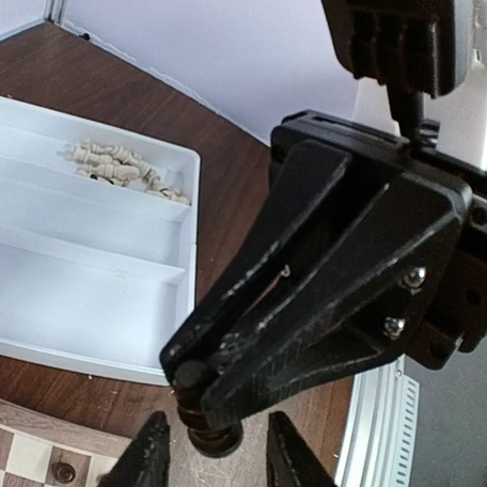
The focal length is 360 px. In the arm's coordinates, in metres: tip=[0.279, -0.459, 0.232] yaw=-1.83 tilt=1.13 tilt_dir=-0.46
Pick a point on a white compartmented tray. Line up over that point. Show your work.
White compartmented tray: pixel (27, 260)
Spot straight below the gripper: (219, 427)
Error right in the picture ≈ -0.109 m
Error up in the picture ≈ 0.157 m
Picture right, in the arm's axes = (cos(yaw), sin(yaw)) = (cos(-1.83), sin(-1.83)) = (-0.256, -0.967)
Picture up, in the arm's axes = (-sin(yaw), cos(yaw)) = (0.967, -0.256)
Move = error right · picture right + error up · picture up = -0.109 · (-0.256, -0.967) + 0.157 · (0.967, -0.256) = (0.180, 0.065) m
Target = tip + move = (0.279, -0.459) + (0.180, 0.065) = (0.459, -0.394) m
Length of the move = √(0.180² + 0.065²) = 0.191 m
Lined up already (within 0.02 m)? 0.191 ≥ 0.02, so no
